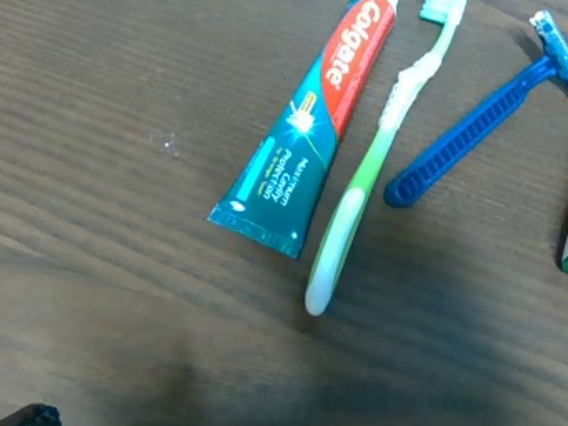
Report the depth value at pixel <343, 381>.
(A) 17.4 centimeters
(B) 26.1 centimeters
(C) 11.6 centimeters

A

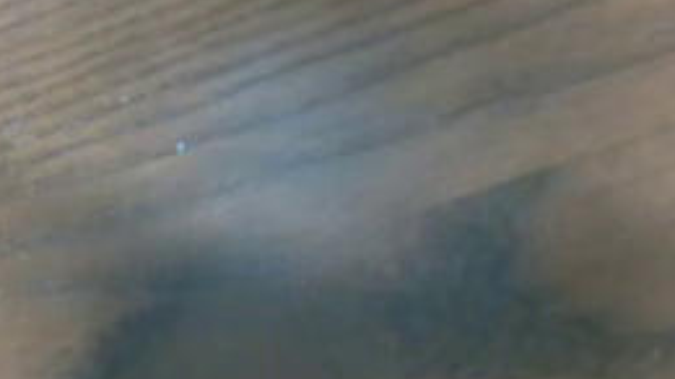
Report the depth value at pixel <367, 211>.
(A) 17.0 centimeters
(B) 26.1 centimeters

A

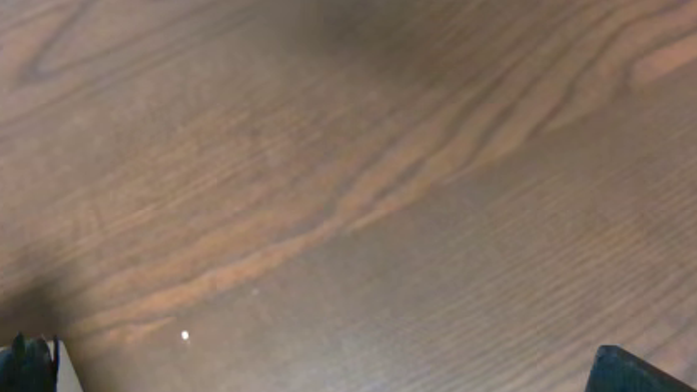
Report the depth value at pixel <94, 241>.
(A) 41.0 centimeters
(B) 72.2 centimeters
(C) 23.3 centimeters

A

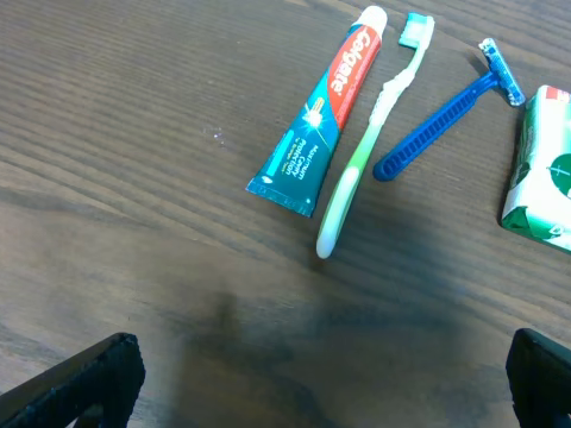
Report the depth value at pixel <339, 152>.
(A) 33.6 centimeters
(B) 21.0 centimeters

B

